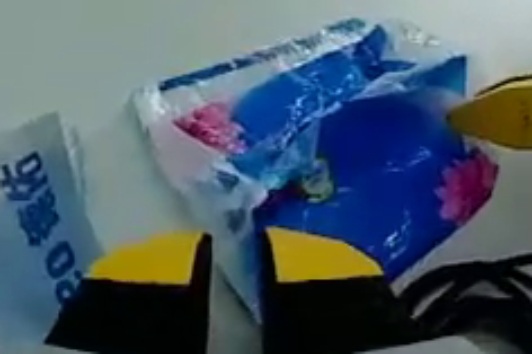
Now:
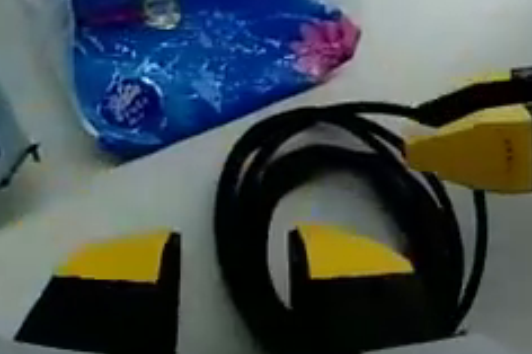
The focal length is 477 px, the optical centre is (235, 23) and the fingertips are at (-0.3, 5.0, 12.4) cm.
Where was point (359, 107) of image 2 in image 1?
[512, 262]
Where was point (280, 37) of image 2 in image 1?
[425, 184]
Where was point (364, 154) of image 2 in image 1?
[504, 300]
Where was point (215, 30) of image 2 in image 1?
[366, 189]
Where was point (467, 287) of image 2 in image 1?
out of view
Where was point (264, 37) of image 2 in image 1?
[411, 187]
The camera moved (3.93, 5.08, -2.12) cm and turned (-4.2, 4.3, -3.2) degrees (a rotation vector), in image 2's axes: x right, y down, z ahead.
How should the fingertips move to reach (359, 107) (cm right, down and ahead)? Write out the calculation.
Same point in image 1: (512, 262)
Lens distortion: too large to triangulate
Depth ~ 19.0 cm
Right of the camera ~ 5.1 cm
Down from the camera ~ 3.5 cm
Offset = (right, down, depth) - fingertips = (5.1, 3.5, 19.0) - (-0.3, 5.0, 12.4) = (5.4, -1.5, 6.6) cm
Is that point where the fingertips would close? no
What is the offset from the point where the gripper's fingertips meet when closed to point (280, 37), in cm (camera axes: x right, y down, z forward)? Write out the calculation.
Same point in image 1: (425, 184)
Lens distortion: too large to triangulate
Depth ~ 20.0 cm
Right of the camera = (x - centre x) * depth / focal length = (280 - 235) * 20.0 / 477 = 1.9 cm
Down from the camera = (y - centre y) * depth / focal length = (37 - 23) * 20.0 / 477 = 0.6 cm
Offset = (right, down, depth) - fingertips = (1.9, 0.6, 20.0) - (-0.3, 5.0, 12.4) = (2.2, -4.4, 7.6) cm
Is that point where the fingertips would close? no
